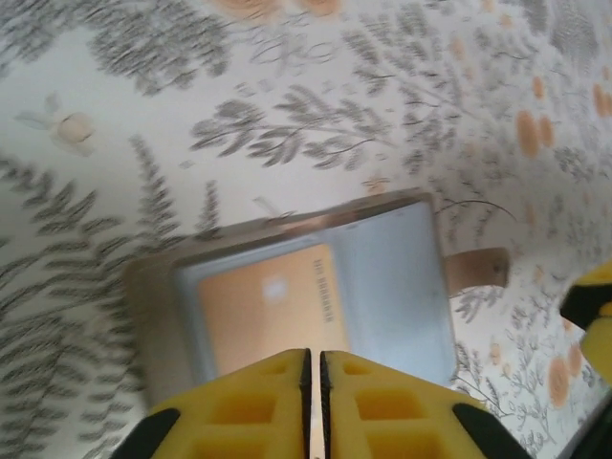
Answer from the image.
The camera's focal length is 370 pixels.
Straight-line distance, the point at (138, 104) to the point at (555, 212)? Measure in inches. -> 13.4
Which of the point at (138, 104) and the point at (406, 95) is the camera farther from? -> point at (406, 95)
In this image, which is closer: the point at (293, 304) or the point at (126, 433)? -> point at (126, 433)
